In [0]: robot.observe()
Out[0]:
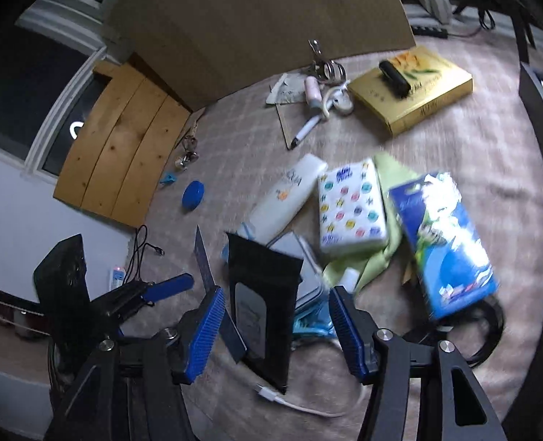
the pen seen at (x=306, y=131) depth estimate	258 mm
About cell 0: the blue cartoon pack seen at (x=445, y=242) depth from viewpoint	122 mm
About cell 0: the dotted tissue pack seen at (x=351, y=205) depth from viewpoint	167 mm
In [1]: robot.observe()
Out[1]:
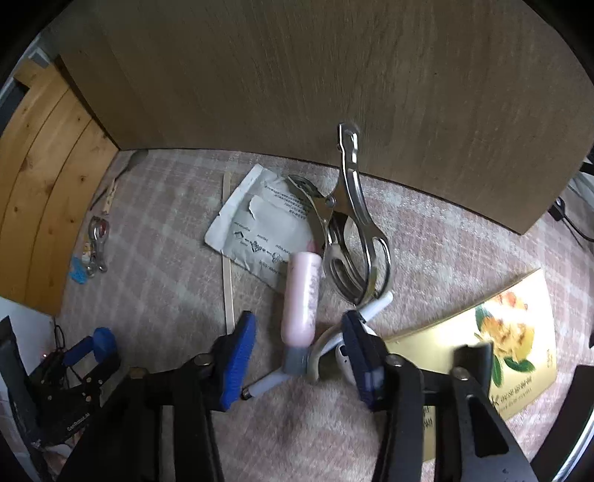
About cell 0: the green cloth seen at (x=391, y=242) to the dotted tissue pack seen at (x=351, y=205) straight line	42 mm
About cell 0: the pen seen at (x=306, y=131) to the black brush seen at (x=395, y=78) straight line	127 mm
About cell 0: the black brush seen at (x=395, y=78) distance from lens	167 mm
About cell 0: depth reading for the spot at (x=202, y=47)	340 mm
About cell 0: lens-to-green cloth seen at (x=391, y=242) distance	152 mm
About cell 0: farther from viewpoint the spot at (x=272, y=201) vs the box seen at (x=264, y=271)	the spot at (x=272, y=201)
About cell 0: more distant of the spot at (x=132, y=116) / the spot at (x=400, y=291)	the spot at (x=132, y=116)
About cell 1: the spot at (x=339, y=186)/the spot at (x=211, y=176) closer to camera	the spot at (x=339, y=186)
